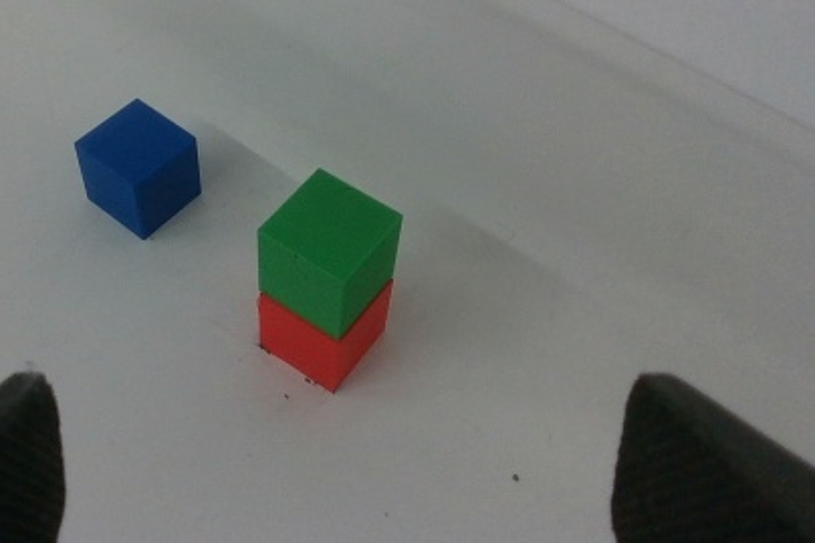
Which way, right or left, should you tell someone standing behind the camera and facing the same way to turn so the blue cube @ <140, 168> is straight ahead?
left
If some code reports x(the green cube @ <327, 239>) > x(the blue cube @ <140, 168>) for this photo, which way across the image, left or right, does its x-axis run?
right
